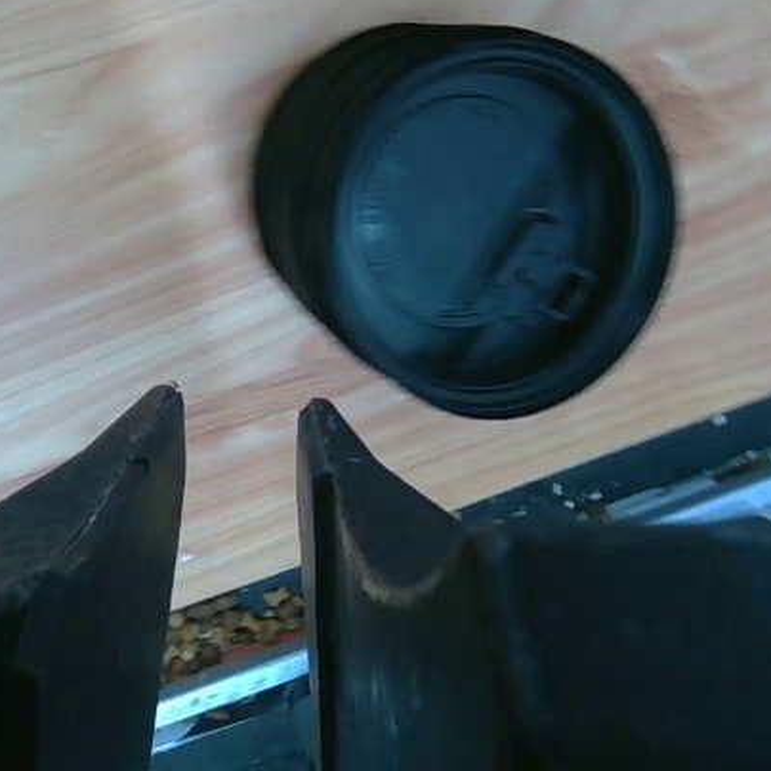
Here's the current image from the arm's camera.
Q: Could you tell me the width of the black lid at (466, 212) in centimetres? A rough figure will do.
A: 11
